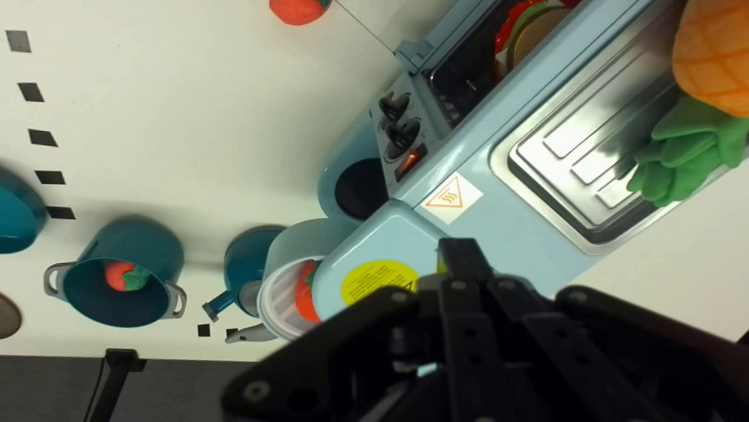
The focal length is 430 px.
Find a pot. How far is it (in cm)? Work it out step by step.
Position in the image: (140, 242)
Edge pixels: (115, 326), (126, 216)
Apparent size = √((126 − 115)² + (326 − 216)²) = 111 px
Real size ≈ 13.6 cm
Depth = focal length × real size / apparent size = 430 × 13.6 / 111 = 52.7 cm
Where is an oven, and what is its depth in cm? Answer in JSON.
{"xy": [515, 241], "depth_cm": 33.3}
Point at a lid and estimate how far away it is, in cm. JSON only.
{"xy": [403, 234], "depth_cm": 31.1}
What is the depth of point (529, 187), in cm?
30.4
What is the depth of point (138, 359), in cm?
70.4
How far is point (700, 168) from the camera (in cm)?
26.3
